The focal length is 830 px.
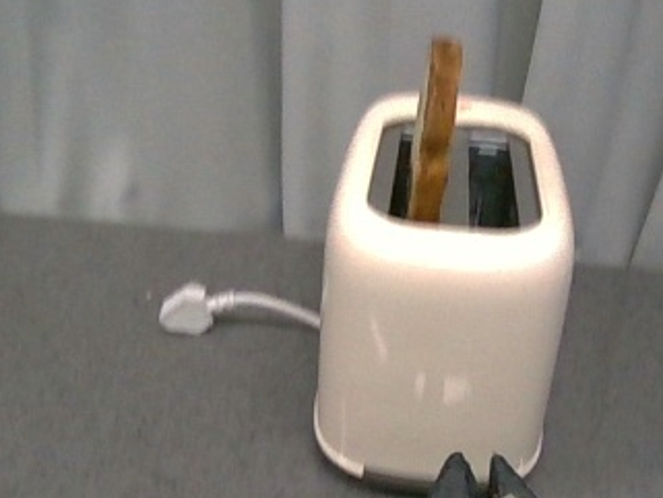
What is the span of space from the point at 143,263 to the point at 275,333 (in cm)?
15.1

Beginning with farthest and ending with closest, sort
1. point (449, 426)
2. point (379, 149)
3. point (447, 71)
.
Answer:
point (379, 149)
point (449, 426)
point (447, 71)

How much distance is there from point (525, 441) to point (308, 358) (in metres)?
0.18

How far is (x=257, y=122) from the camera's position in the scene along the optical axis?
2.309 ft

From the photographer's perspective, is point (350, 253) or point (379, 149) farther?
point (379, 149)

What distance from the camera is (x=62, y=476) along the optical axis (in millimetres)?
478

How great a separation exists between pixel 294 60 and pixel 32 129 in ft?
0.81

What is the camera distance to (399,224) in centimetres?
40.9

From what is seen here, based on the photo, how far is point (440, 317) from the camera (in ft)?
1.31

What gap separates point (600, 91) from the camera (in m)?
0.63

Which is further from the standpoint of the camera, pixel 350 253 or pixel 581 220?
pixel 581 220

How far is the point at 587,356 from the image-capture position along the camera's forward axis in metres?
0.59

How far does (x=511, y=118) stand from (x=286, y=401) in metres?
0.23

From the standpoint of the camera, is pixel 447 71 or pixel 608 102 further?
pixel 608 102

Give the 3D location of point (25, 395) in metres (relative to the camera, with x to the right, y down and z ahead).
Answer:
(-0.198, 0.096, 0.543)

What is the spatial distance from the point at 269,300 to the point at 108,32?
0.26m

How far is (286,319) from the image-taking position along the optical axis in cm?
62.1

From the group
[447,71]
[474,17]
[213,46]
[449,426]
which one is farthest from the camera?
[213,46]

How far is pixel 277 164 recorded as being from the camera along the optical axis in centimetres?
72.2

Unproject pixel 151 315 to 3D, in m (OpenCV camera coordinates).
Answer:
(-0.134, 0.050, 0.627)

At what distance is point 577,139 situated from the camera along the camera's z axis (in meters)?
0.65

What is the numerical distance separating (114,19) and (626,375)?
1.567 ft

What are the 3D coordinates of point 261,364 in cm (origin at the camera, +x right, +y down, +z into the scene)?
(-4.8, 8.1, 57.2)
